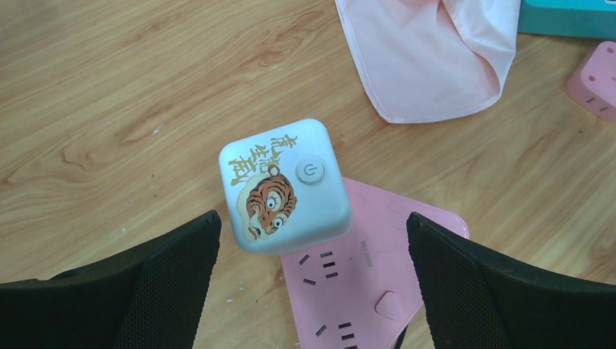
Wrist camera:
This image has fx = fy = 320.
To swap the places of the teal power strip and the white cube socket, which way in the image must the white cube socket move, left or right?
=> right
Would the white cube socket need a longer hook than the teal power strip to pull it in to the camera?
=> no
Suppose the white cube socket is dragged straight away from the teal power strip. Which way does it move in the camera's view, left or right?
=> left
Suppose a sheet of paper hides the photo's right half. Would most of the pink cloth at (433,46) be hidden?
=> yes
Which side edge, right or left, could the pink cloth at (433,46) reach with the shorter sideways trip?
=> right
